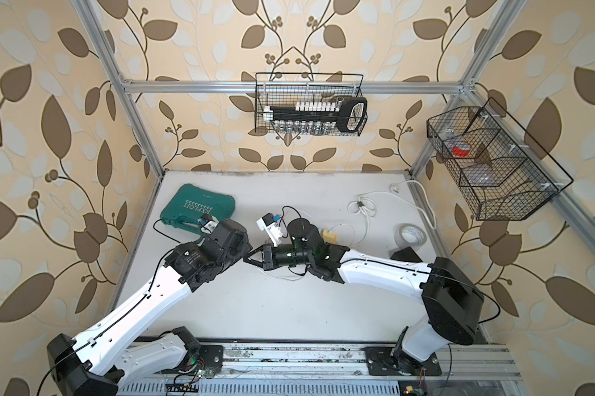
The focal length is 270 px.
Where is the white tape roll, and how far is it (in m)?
(406, 235), 1.008 m
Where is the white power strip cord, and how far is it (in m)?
(412, 191), 1.181 m
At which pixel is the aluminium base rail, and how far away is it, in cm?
(246, 370), 73.9 cm
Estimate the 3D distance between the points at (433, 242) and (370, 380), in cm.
56.3
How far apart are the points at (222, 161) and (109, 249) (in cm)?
57.0
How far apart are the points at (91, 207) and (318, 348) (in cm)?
80.5
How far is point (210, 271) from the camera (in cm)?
50.2
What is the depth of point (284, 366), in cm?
74.6
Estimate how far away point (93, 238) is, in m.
0.823
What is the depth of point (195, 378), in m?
0.698
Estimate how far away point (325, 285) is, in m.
0.884
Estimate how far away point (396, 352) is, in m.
0.665
